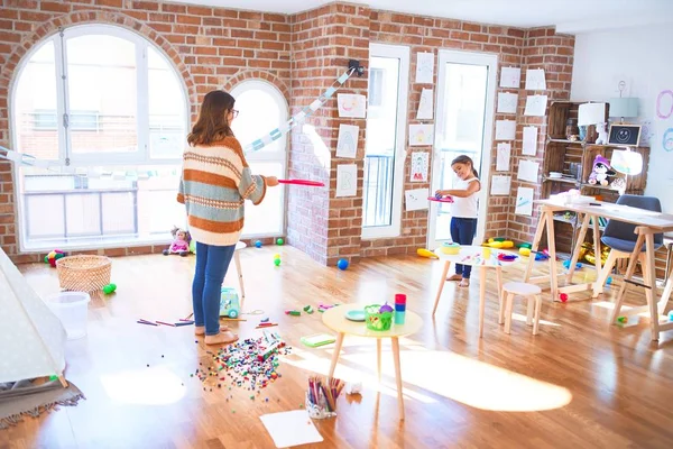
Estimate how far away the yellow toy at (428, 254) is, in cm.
628.1
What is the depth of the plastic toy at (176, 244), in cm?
591.8
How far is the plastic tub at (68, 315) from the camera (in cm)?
375.6
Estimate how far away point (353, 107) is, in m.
5.637
